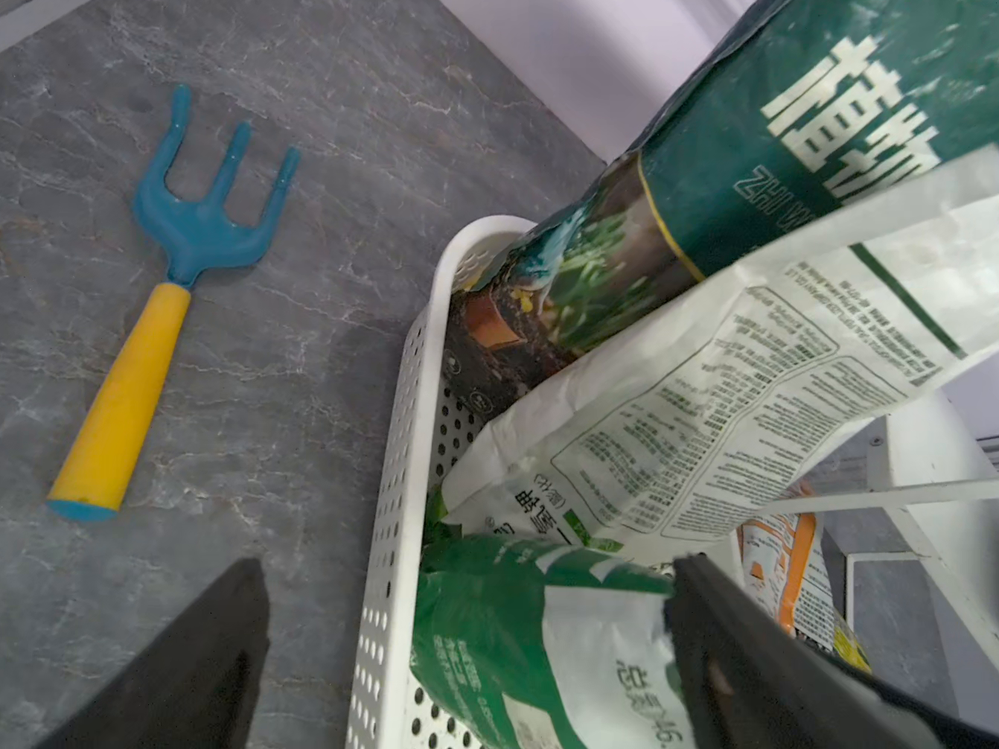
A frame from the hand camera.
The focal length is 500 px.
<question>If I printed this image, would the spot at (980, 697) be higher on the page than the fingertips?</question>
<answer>no</answer>
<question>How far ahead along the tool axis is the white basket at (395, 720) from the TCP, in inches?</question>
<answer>1.3</answer>
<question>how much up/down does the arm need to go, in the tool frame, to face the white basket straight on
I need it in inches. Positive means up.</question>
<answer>-4.6</answer>
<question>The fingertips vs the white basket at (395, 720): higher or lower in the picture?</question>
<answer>higher</answer>
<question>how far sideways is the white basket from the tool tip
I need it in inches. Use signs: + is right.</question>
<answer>-1.0</answer>
